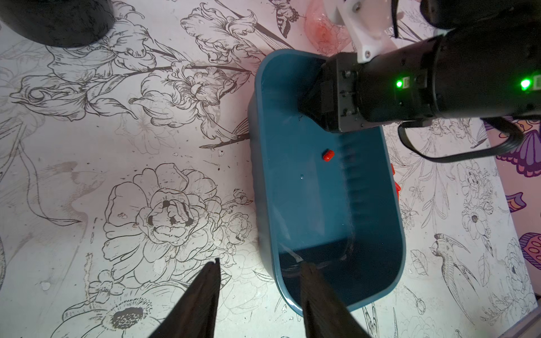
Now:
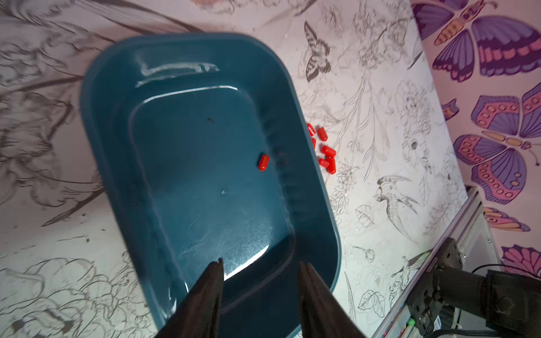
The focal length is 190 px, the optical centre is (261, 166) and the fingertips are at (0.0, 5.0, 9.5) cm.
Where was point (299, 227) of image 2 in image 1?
[360, 233]
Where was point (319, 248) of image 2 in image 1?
[382, 255]
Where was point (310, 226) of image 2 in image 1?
[374, 232]
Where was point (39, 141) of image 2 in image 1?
[215, 97]
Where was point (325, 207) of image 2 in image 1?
[396, 216]
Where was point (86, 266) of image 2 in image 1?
[212, 186]
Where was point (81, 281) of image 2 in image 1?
[206, 194]
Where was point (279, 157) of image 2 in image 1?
[350, 162]
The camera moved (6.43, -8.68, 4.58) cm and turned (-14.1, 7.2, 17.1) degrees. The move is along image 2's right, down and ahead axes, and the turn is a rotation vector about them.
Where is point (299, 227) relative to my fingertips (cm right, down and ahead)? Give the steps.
In image 1: (360, 233)
Lens distortion: small
Without the rotation = (360, 233) rotated by (14.1, -7.2, -17.1) degrees = (336, 157)
Shift in y = 157 − 227 = -70 px
Pixels from centre = 157 − 166 = -9 px
Depth = (focal length × move down − pixels from centre × move ahead) / shift = (190 × (-8.68) − (-9) × 4.58) / (-70) = (-1649.2 − (-41.22)) / (-70) = -1607.98 / (-70) = 23.0 cm
Right of the camera ≈ 4.7 cm
Down from the camera ≈ 6.9 cm
Offset = (right, down, depth) − fingertips = (4.7, 6.9, 23.0) − (0.0, 5.0, 9.5) = (4.7, 1.9, 13.5) cm
Between the fingers? no
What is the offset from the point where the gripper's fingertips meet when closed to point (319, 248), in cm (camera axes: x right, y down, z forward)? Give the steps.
In image 1: (382, 255)
Lens distortion: small
Without the rotation = (382, 255) rotated by (14.1, -7.2, -17.1) degrees = (357, 169)
Shift in y = 169 − 248 = -79 px
Pixels from centre = 169 − 166 = 3 px
Depth = (focal length × move down − pixels from centre × move ahead) / shift = (190 × (-8.68) − 3 × 4.58) / (-79) = (-1649.2 − 13.74) / (-79) = -1662.94 / (-79) = 21.0 cm
Right of the camera ≈ 6.5 cm
Down from the camera ≈ 8.6 cm
Offset = (right, down, depth) − fingertips = (6.5, 8.6, 21.0) − (0.0, 5.0, 9.5) = (6.5, 3.6, 11.5) cm
Between the fingers? no
